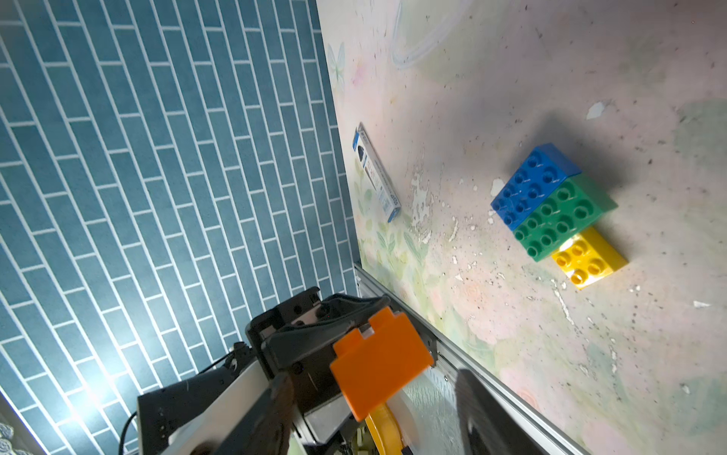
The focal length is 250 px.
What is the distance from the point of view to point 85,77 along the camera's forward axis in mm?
492

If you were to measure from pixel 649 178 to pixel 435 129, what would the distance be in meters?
0.228

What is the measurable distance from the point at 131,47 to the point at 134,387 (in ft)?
2.391

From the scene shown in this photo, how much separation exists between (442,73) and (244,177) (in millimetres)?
522

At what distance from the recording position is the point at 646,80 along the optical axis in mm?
164

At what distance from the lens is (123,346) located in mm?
615

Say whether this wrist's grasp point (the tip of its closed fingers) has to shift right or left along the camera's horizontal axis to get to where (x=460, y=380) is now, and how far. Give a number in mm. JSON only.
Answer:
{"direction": "right", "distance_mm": 33}

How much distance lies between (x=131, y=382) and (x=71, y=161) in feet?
1.627

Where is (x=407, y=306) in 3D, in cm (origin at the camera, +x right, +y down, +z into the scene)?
(9.1, 14.7, 56.7)

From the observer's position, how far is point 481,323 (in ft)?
1.180

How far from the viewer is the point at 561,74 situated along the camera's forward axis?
0.205 m

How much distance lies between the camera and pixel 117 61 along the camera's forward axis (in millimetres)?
505

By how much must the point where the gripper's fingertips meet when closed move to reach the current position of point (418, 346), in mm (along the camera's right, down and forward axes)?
(21, -6, 15)

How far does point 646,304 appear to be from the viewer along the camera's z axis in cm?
19.0

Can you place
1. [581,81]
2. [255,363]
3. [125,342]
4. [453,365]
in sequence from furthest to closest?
[125,342], [453,365], [581,81], [255,363]

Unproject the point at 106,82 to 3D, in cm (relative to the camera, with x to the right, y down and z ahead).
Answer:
(-51.5, -28.0, 50.5)

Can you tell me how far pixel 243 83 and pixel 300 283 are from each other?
1.672 feet

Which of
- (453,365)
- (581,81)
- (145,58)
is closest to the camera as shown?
(581,81)

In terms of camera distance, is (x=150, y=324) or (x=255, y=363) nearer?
(x=255, y=363)

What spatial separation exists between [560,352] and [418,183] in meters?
0.271

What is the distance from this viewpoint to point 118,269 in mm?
578

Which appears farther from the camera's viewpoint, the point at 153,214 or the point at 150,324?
the point at 150,324

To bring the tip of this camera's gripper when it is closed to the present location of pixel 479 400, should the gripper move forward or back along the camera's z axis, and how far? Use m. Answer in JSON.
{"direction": "back", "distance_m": 0.019}

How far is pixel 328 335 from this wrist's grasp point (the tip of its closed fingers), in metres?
0.044

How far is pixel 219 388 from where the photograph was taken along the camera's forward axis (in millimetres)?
184

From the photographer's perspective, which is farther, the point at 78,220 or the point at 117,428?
the point at 117,428

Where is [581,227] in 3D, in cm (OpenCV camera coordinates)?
(15.3, -0.5, 18.2)
